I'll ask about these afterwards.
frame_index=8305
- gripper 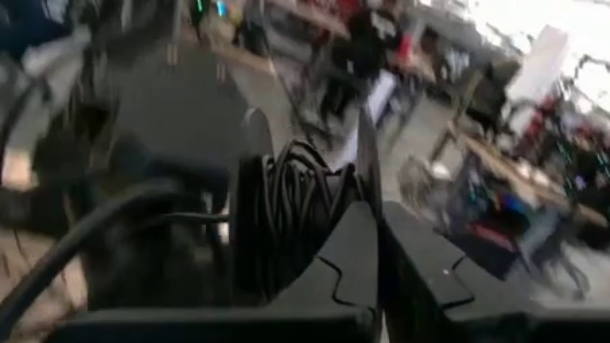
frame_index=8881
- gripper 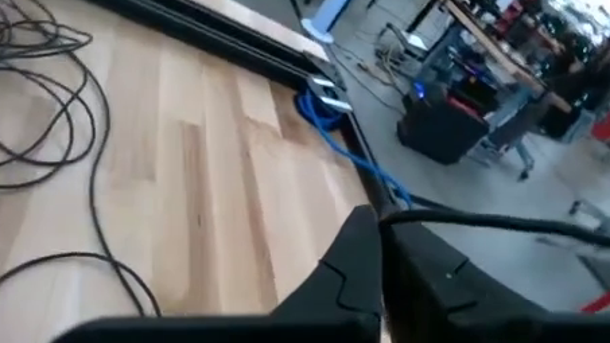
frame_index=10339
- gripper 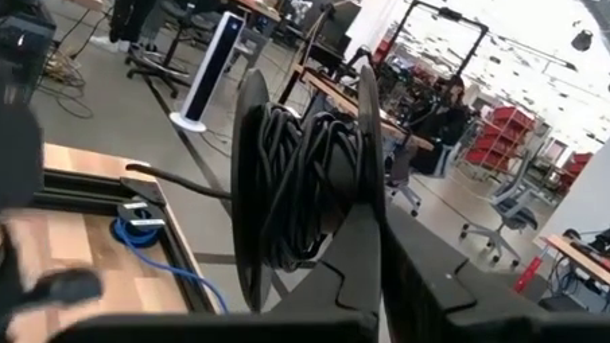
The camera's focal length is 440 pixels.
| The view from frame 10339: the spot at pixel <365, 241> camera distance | 3.2 inches. |
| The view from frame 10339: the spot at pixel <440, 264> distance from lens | 2.8 inches. |
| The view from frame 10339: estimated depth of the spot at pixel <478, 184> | 194.8 inches. |
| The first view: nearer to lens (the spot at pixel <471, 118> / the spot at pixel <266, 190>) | The spot at pixel <266, 190>. |
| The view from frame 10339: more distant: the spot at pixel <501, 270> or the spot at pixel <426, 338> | The spot at pixel <501, 270>. |
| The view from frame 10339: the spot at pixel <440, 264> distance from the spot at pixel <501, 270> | 160.3 inches. |
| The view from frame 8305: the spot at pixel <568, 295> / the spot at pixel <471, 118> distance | 62.3 inches. |
